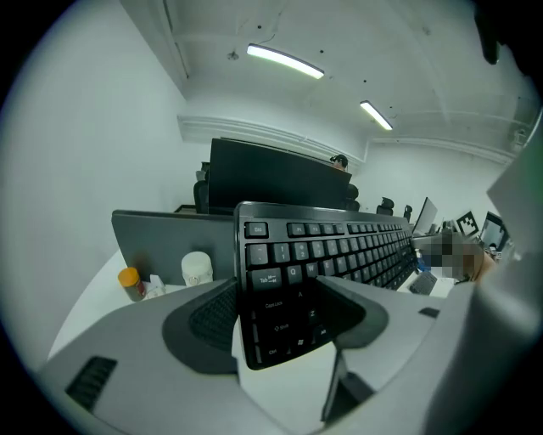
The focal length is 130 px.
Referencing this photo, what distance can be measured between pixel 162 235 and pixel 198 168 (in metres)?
3.060

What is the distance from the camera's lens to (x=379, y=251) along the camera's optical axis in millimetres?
133

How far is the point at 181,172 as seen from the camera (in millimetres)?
2543

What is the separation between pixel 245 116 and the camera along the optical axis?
7.551 feet

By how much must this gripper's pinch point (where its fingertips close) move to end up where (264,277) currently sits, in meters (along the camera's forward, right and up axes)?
(-0.012, -0.014, 0.002)

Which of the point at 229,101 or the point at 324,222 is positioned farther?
the point at 229,101

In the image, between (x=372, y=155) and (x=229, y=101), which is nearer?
(x=229, y=101)

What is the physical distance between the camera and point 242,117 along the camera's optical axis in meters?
2.295

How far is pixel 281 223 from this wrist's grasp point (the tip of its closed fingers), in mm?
45

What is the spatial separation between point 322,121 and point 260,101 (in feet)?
5.218

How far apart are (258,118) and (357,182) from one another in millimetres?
3463

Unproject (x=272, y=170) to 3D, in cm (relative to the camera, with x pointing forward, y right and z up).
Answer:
(41.7, 0.6, 15.0)

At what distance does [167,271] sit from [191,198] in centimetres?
312.0

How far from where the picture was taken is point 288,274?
0.333ft

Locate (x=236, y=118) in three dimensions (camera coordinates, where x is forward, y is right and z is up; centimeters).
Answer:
(214.0, -69.3, 191.6)

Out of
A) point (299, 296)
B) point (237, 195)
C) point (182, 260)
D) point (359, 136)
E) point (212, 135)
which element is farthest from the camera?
point (359, 136)

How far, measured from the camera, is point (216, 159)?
351mm

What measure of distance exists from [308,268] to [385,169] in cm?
428.2

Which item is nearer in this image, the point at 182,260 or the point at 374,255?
the point at 374,255

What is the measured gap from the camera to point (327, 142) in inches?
114.50

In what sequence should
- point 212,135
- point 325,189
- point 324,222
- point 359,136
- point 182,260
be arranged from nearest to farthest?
point 324,222
point 182,260
point 325,189
point 212,135
point 359,136

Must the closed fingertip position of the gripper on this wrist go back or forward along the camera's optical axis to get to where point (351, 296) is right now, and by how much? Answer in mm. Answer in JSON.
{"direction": "back", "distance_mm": 44}

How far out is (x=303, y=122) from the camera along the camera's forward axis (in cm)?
260.1

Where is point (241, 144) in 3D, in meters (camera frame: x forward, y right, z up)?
(0.353, -0.090, 0.215)

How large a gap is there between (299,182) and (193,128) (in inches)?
125.05

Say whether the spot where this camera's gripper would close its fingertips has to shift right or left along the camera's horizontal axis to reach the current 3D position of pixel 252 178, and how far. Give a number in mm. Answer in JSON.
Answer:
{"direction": "left", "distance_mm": 70}

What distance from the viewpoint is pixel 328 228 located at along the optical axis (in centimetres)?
12.4
